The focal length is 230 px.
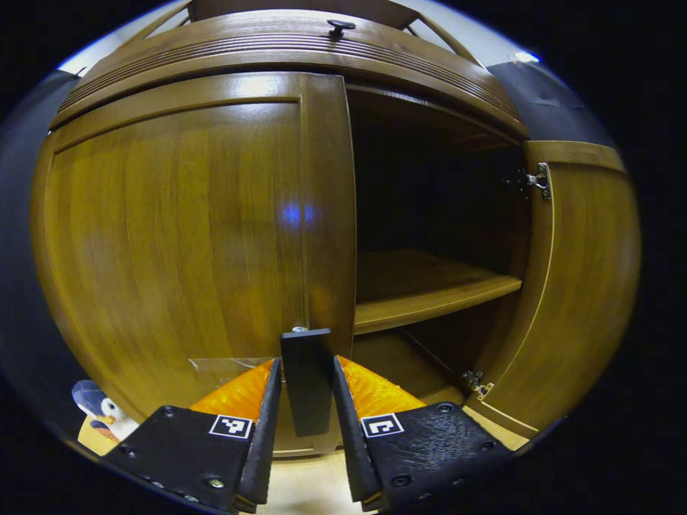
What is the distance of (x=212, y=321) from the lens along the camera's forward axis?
0.133 metres

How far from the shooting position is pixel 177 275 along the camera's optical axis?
117 millimetres

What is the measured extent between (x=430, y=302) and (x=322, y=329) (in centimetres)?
11.7

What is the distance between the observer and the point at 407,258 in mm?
383

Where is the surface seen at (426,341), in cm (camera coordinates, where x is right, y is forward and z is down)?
(20.1, 47.9, 21.8)

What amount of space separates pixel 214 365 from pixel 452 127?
1.173 ft

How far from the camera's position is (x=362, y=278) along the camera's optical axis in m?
0.279

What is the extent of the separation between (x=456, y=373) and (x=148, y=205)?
52.6cm

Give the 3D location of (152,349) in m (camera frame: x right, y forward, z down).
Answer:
(-0.146, 0.118, 0.083)

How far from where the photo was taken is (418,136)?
10.04 inches

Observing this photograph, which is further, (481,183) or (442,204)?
(442,204)

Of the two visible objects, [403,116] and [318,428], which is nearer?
[318,428]

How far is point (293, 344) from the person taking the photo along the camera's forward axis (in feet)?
0.391

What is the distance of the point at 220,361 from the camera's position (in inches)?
5.56

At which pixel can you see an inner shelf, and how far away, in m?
(434,295), 0.216 m

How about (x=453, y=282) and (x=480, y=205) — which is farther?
(x=480, y=205)

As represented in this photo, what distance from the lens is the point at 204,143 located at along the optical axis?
0.103 metres

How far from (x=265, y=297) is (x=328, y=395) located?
3.65 inches
